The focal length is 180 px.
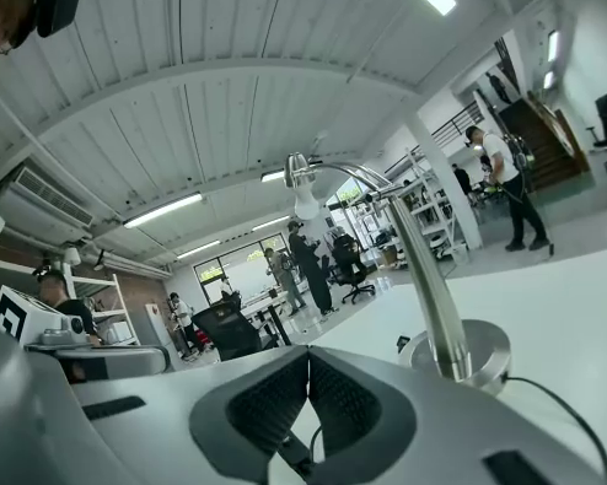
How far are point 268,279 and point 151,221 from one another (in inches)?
104.21

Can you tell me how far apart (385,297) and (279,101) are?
242.3cm

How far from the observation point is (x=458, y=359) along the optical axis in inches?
5.77

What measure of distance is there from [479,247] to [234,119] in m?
3.86

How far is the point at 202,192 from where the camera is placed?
2.76 meters

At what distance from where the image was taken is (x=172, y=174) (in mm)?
2255

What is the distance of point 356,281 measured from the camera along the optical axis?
289.9 cm

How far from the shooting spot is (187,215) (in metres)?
3.26

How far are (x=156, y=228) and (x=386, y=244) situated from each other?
14.871 ft

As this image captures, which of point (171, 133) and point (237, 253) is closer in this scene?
point (171, 133)

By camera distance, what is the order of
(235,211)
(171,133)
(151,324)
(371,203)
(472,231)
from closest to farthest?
(371,203) → (171,133) → (472,231) → (151,324) → (235,211)

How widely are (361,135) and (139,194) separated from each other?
12.924 feet

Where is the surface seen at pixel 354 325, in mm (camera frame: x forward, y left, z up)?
(458, -137, -224)

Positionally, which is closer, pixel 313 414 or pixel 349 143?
pixel 313 414

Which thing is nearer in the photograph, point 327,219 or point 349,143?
point 349,143

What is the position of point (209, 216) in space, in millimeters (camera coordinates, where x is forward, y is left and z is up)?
(3710, 1989, 566)

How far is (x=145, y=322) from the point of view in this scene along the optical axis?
100.58 inches

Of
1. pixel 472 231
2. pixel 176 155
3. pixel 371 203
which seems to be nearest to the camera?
pixel 371 203

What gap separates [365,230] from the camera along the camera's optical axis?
4.11 m

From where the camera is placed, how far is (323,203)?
14.823 feet

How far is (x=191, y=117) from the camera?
1.63 metres

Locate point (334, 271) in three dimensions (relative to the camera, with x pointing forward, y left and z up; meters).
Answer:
(3.189, -0.550, -0.515)

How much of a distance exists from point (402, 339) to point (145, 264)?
17.321 ft
